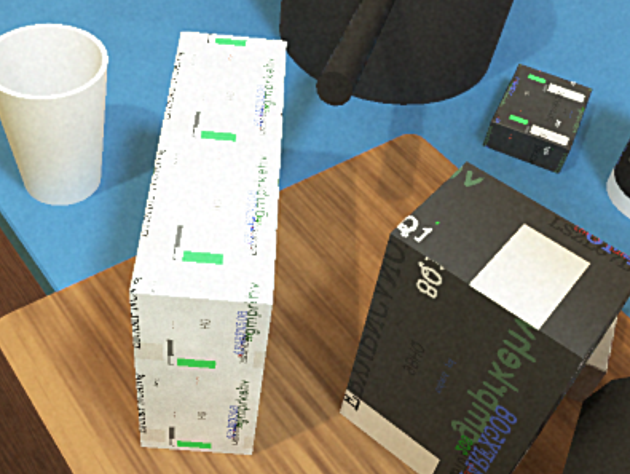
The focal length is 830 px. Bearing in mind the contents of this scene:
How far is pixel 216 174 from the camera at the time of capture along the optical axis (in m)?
0.411

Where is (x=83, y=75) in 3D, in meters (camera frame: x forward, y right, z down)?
(0.558, -0.157, -0.109)

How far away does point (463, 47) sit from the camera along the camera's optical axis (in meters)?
0.663

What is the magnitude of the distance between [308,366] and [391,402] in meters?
0.077

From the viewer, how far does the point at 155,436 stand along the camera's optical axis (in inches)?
17.89

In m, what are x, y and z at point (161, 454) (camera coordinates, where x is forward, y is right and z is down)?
(0.463, -0.086, 0.121)

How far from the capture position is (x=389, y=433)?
470 millimetres

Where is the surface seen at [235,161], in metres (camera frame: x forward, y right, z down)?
(0.418, -0.040, -0.038)

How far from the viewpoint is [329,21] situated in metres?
0.654

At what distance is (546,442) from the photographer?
49.9 cm

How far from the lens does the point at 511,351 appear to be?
0.367 metres

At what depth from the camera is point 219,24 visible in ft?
2.424

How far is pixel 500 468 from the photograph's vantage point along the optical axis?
1.380 ft
